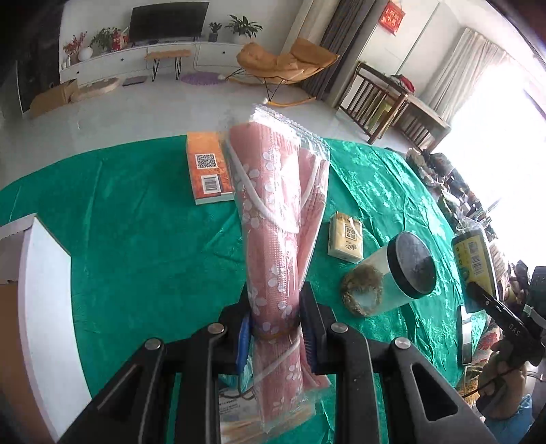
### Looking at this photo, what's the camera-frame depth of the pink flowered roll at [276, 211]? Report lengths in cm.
Around 9.5 centimetres.

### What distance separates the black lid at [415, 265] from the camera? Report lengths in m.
Around 0.208 metres.

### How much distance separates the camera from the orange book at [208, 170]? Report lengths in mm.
Around 305 millimetres.

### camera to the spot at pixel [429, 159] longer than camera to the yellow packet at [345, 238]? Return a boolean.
True

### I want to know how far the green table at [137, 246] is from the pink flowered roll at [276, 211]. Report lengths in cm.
Around 23.5 centimetres.

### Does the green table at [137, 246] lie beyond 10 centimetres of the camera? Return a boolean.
True

